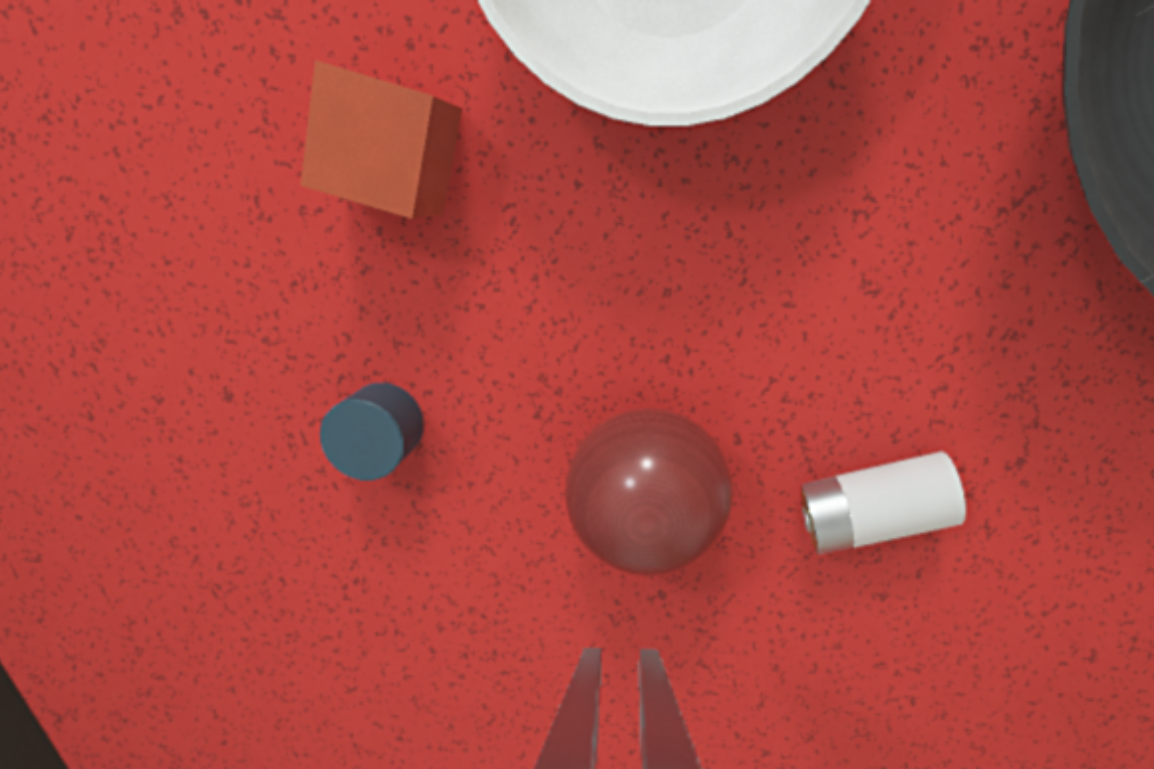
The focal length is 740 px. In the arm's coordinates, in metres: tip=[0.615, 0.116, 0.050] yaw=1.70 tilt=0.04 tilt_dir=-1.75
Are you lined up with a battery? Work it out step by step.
Battery: pixel (882, 503)
Spot straight below the gripper: (630, 536)
Gap right in the picture ≈ 0.084 m
Gap up in the picture ≈ 0.000 m
Picture right, in the arm's axes = (cos(yaw), sin(yaw)) = (cos(1.70), sin(1.70)) = (-0.129, 0.992)
Picture up, in the arm's axes = (-sin(yaw), cos(yaw)) = (-0.992, -0.129)
Move = gap right * picture right + gap up * picture up = 0.084 * (-0.129, 0.992) + 0.000 * (-0.992, -0.129) = (-0.011, 0.083) m
New position = tip + move = (0.615, 0.116) + (-0.011, 0.083) = (0.604, 0.199) m
Distance to move = sqrt((-0.011)^2 + 0.083^2) = 0.084 m
Lined up (within 0.02 m)? 0.084 >= 0.02, so no
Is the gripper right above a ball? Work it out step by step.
Ball: pixel (648, 491)
Spot straight below the gripper: (630, 536)
Gap right in the picture ≈ 0.005 m
Gap up in the picture ≈ 0.013 m
Picture right, in the arm's axes = (cos(yaw), sin(yaw)) = (cos(1.70), sin(1.70)) = (-0.129, 0.992)
Picture up, in the arm's axes = (-sin(yaw), cos(yaw)) = (-0.992, -0.129)
Move = gap right * picture right + gap up * picture up = 0.005 * (-0.129, 0.992) + 0.013 * (-0.992, -0.129) = (-0.014, 0.003) m
New position = tip + move = (0.615, 0.116) + (-0.014, 0.003) = (0.601, 0.119) m
Distance to move = sqrt((-0.014)^2 + 0.003^2) = 0.014 m
Lined up (within 0.02 m)? 0.014 < 0.02, so yes
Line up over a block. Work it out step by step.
Block: pixel (378, 144)
Spot straight below the gripper: (630, 536)
Gap right in the picture ≈ -0.076 m
Gap up in the picture ≈ 0.110 m
Picture right, in the arm's axes = (cos(yaw), sin(yaw)) = (cos(1.70), sin(1.70)) = (-0.129, 0.992)
Picture up, in the arm's axes = (-sin(yaw), cos(yaw)) = (-0.992, -0.129)
Move = gap right * picture right + gap up * picture up = -0.076 * (-0.129, 0.992) + 0.110 * (-0.992, -0.129) = (-0.099, -0.090) m
New position = tip + move = (0.615, 0.116) + (-0.099, -0.090) = (0.516, 0.026) m
Distance to move = sqrt((-0.099)^2 + (-0.090)^2) = 0.134 m
Already lined up (within 0.02 m)? 0.134 >= 0.02, so no
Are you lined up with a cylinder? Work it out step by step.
Cylinder: pixel (372, 432)
Spot straight below the gripper: (630, 536)
Gap right in the picture ≈ -0.090 m
Gap up in the picture ≈ 0.021 m
Picture right, in the arm's axes = (cos(yaw), sin(yaw)) = (cos(1.70), sin(1.70)) = (-0.129, 0.992)
Picture up, in the arm's axes = (-sin(yaw), cos(yaw)) = (-0.992, -0.129)
Move = gap right * picture right + gap up * picture up = -0.090 * (-0.129, 0.992) + 0.021 * (-0.992, -0.129) = (-0.009, -0.092) m
New position = tip + move = (0.615, 0.116) + (-0.009, -0.092) = (0.606, 0.024) m
Distance to move = sqrt((-0.009)^2 + (-0.092)^2) = 0.092 m
Lined up (within 0.02 m)? 0.092 >= 0.02, so no
